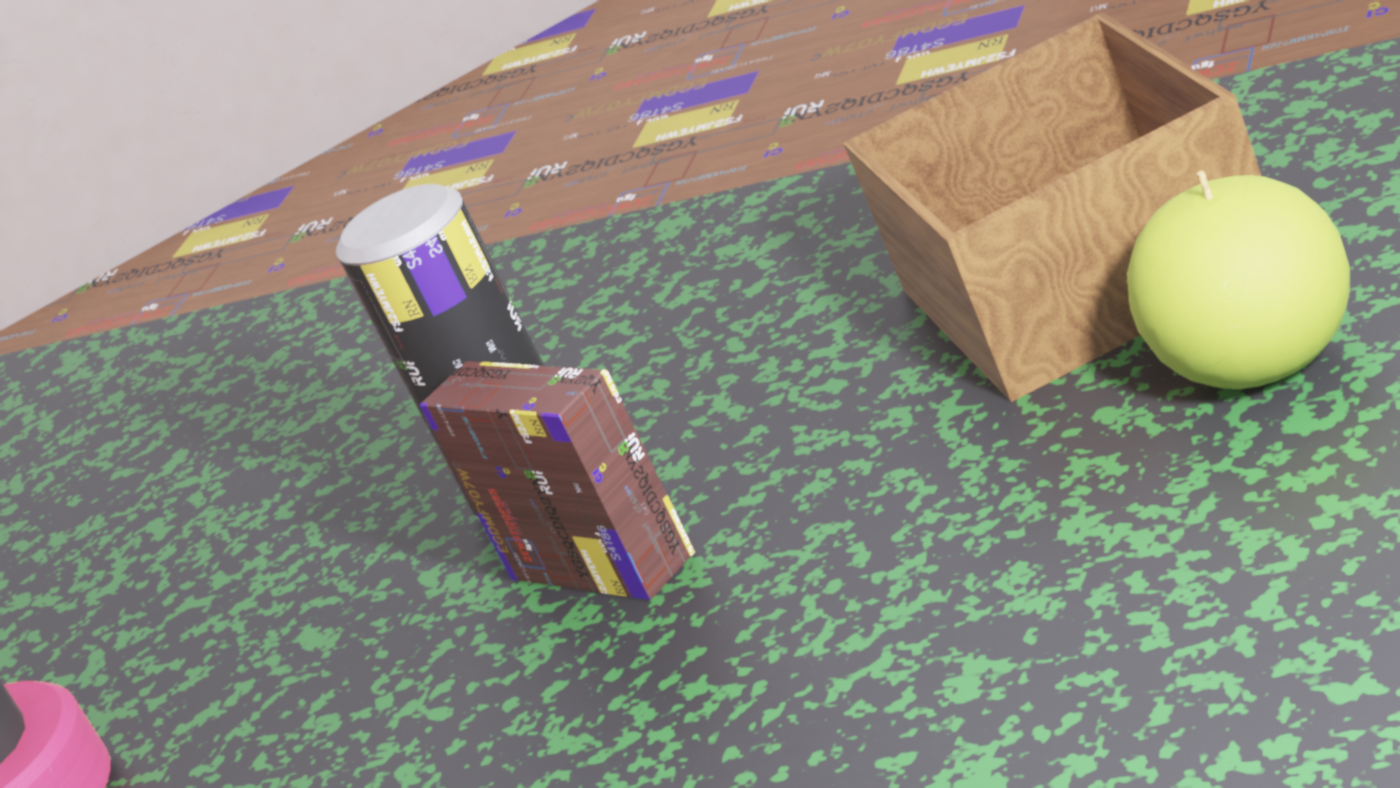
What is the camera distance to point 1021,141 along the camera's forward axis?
108.3cm

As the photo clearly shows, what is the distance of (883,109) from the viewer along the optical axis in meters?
3.110

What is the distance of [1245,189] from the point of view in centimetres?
91.2

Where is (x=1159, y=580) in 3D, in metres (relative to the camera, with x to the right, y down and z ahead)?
(0.150, 0.061, 0.863)

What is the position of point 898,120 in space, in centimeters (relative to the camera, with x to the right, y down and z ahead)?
(8.0, -11.0, 106.4)

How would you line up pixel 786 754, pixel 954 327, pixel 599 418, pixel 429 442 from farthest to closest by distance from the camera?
pixel 429 442, pixel 954 327, pixel 599 418, pixel 786 754

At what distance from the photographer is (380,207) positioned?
1030mm

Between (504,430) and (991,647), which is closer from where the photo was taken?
(991,647)

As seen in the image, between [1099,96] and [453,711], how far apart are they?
36.9 cm

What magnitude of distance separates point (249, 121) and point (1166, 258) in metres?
2.897

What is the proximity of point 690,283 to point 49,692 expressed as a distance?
33.9 centimetres

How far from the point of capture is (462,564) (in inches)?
41.37

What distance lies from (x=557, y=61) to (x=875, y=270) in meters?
2.593

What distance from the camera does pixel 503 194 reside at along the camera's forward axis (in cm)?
334.4

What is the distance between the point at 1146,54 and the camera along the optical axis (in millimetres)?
1032

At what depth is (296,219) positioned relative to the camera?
3552mm

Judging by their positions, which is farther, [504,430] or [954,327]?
[954,327]

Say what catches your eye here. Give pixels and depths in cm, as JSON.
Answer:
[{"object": "box", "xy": [559, 477], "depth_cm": 95.8}]
